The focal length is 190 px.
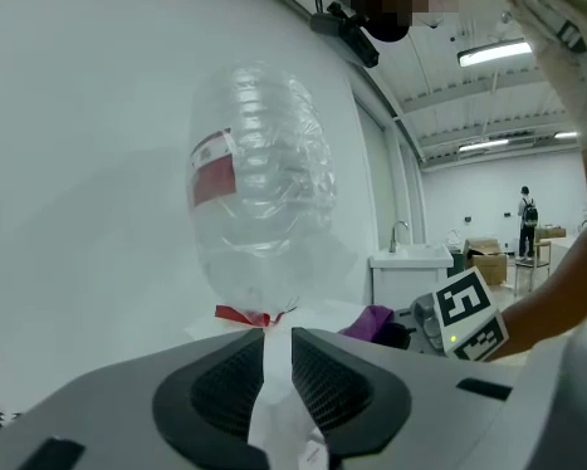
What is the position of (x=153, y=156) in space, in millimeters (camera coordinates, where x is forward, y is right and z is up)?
(384, -349, 200)

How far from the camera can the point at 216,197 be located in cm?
25.1

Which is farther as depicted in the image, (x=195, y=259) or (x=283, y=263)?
(x=195, y=259)

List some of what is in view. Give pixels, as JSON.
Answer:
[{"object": "thin white wrapper", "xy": [282, 440]}]

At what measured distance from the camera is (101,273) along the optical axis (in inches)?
11.24

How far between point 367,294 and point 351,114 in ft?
4.67

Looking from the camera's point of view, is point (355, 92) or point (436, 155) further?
point (436, 155)

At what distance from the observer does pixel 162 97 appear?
394 mm

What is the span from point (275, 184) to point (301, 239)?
3.33 inches

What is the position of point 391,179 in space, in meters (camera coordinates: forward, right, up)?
(2.985, 1.670, 0.938)

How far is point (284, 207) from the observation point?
256 millimetres

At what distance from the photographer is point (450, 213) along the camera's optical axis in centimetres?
459.9

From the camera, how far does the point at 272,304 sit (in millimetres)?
265

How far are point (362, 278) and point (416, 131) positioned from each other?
4.28 meters

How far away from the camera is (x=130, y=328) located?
0.31 m

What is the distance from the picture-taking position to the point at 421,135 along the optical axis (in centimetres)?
380.0

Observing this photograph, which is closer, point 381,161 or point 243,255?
point 243,255

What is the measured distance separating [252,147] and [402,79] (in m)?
3.24
